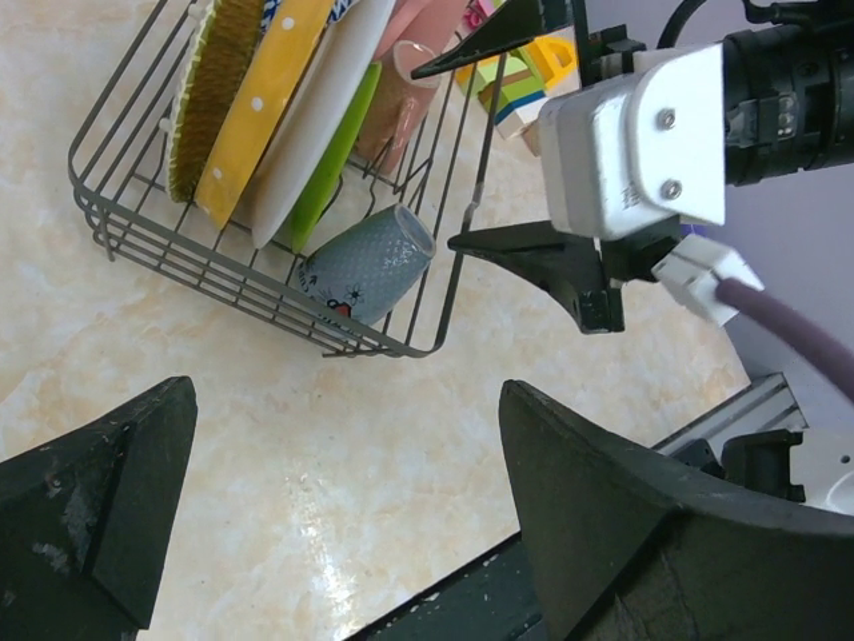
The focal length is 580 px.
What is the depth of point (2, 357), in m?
0.365
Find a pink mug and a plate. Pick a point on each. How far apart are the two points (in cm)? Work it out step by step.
Pink mug: pixel (402, 99), depth ≈ 45.0 cm
Plate: pixel (292, 39), depth ≈ 29.8 cm
Offset in the image plane ≈ 7.7 cm
Depth offset = 45.0 - 29.8 = 15.2 cm
Distance = sqrt(offset in the image plane^2 + depth offset^2) = sqrt(7.7^2 + 15.2^2) = 17.0 cm
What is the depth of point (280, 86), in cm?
29.9
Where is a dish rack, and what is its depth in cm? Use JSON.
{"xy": [115, 154], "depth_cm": 43.9}
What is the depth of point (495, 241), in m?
0.311
